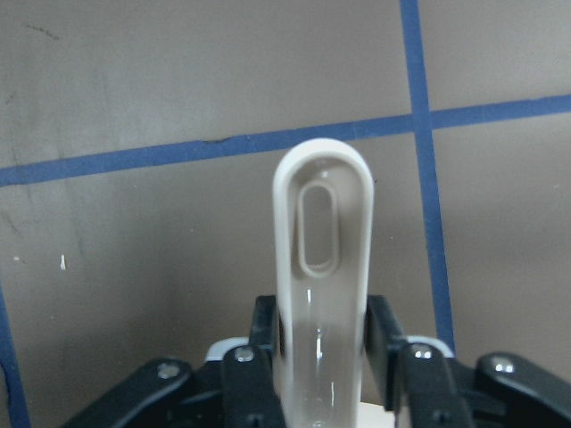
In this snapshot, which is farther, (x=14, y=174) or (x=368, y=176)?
(x=14, y=174)

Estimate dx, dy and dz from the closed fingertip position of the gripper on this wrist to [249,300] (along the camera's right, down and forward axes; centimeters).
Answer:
(-3.5, 0.9, 6.7)

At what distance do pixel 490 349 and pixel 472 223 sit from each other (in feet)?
0.241

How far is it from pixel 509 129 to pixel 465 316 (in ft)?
0.351

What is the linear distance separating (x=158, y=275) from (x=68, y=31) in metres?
0.132

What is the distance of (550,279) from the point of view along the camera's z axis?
23.7 centimetres

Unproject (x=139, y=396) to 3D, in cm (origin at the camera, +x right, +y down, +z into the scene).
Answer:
(-3.4, 4.1, 9.2)

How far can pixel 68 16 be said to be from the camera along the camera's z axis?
8.23 inches

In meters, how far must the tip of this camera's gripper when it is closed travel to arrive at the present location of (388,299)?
0.084

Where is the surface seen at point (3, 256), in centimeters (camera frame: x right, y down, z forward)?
(-15.1, 2.3, 21.6)

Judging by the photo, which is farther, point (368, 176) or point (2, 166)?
point (2, 166)

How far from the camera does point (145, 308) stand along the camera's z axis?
22.3 centimetres

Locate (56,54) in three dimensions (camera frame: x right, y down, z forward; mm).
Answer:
(-119, -80, 210)

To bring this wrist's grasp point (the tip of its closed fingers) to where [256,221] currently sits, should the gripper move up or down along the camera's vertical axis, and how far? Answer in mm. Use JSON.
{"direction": "up", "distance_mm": 34}

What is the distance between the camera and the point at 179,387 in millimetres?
101

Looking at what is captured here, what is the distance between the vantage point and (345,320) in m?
0.149

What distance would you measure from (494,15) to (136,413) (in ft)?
0.808

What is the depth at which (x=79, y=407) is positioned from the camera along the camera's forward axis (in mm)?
225

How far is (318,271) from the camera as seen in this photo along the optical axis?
149 mm

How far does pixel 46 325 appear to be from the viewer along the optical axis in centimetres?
22.0

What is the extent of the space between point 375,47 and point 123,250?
171mm

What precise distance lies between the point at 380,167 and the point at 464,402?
0.518 ft

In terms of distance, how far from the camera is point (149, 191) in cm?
21.8

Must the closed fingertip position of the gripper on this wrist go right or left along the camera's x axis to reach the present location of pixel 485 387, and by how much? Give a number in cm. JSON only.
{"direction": "right", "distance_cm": 3.6}
